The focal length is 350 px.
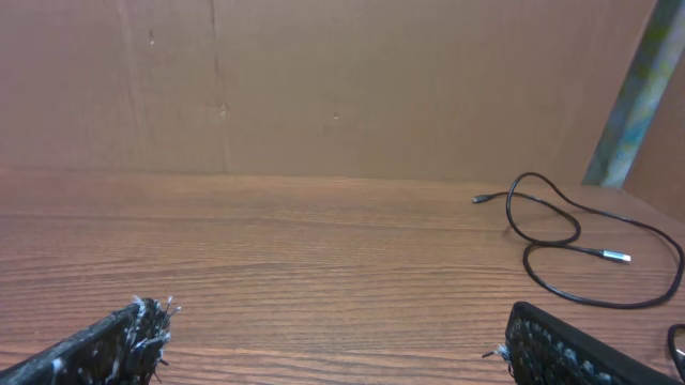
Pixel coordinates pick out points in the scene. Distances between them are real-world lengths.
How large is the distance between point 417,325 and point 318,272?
0.406 ft

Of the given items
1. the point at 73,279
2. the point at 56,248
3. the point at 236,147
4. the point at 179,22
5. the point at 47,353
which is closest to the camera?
the point at 47,353

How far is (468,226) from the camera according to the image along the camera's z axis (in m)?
0.501

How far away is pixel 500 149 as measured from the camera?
0.627 meters

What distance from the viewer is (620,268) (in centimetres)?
42.3

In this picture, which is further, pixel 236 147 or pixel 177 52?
pixel 236 147

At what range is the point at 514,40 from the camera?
54.8cm

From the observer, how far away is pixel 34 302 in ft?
1.106

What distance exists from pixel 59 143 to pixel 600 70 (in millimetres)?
940

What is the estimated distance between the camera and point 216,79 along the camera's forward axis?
57.0cm

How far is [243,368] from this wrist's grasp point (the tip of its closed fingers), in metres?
0.232

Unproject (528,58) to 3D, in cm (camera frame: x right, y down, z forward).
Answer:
(30.7, -21.6, 56.0)

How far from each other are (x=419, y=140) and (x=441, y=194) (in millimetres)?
104

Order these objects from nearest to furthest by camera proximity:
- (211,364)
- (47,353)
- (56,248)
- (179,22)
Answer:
(47,353), (211,364), (56,248), (179,22)

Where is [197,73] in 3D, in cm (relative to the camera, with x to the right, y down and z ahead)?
(-23.2, -19.3, 56.5)

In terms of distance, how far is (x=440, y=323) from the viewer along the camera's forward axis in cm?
33.4

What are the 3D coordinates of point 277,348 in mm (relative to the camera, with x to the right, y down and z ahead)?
(-54, 137, 301)

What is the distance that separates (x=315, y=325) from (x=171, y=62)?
47.6cm

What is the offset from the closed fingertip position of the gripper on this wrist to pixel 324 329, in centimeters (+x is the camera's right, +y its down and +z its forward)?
(-1.3, 9.4, 22.7)

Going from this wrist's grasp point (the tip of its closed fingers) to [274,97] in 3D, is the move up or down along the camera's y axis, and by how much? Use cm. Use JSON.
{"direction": "up", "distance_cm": 19.2}

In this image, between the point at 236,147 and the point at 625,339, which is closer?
the point at 625,339

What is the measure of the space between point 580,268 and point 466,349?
21.8cm

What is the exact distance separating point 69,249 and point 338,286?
1.080ft

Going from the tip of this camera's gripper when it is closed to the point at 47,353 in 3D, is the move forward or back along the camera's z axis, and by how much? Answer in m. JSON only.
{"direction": "back", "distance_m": 0.033}

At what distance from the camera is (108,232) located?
45.1 cm

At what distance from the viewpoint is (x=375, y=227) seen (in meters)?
0.488

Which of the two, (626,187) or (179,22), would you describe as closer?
(179,22)
